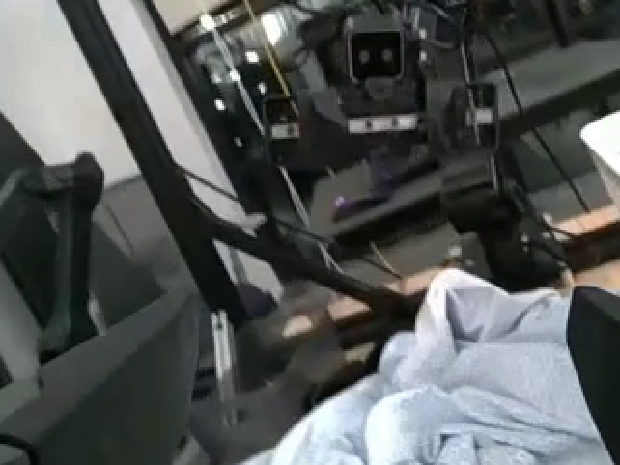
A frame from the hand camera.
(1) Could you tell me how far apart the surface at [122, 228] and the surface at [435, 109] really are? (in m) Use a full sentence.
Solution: distance from the surface at [122, 228] to the surface at [435, 109] is roughly 2.787 m
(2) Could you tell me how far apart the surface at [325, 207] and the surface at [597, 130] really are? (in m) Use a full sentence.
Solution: distance from the surface at [325, 207] to the surface at [597, 130] is roughly 1.052 m
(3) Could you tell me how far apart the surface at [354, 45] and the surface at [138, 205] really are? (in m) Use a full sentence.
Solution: distance from the surface at [354, 45] to the surface at [138, 205] is roughly 2.692 m
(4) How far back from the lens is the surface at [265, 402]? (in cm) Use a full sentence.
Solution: Measured from the camera, the surface at [265, 402] is 65.1 cm away.
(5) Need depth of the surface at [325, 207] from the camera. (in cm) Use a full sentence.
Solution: The z-distance from the camera to the surface at [325, 207] is 148.3 cm.
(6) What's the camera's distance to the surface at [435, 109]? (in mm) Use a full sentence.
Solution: The estimated depth of the surface at [435, 109] from the camera is 489 mm.
